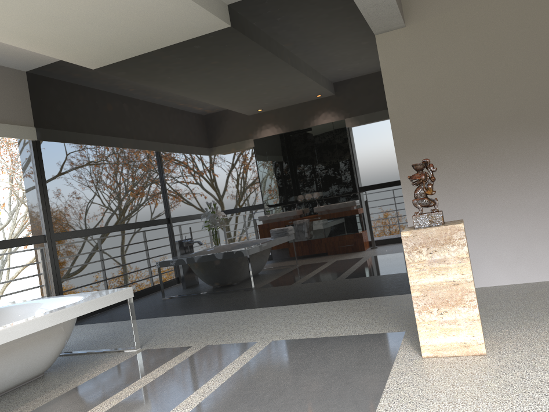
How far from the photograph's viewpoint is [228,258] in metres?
5.16

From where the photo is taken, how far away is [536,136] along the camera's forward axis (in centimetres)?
417

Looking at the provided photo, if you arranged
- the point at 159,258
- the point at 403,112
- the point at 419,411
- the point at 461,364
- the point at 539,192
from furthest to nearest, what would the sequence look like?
1. the point at 159,258
2. the point at 403,112
3. the point at 539,192
4. the point at 461,364
5. the point at 419,411

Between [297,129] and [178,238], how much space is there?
1685 mm

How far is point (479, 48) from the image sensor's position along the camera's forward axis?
4.28 m

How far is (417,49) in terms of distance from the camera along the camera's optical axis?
4448 mm

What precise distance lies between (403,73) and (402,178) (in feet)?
3.00

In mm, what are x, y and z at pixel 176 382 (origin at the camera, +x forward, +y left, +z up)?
(3123, 593, -1064)

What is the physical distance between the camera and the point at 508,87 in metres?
4.22

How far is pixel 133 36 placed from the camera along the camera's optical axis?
486 cm

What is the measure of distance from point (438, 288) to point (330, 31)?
282 centimetres

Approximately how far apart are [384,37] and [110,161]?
3130mm

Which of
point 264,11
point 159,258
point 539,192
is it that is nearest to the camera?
point 539,192

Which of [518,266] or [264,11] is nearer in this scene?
[518,266]

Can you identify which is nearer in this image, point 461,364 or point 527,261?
point 461,364

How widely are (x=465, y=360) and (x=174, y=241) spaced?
11.1 ft

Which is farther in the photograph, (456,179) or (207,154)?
(207,154)

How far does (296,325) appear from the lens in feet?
13.4

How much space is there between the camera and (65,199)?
5.84 m

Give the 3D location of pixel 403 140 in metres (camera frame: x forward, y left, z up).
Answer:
(4.53, -1.14, 0.58)

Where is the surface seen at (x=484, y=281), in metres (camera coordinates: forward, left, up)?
(4.36, -1.77, -0.63)

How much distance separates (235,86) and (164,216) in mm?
1540

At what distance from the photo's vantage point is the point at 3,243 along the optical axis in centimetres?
535
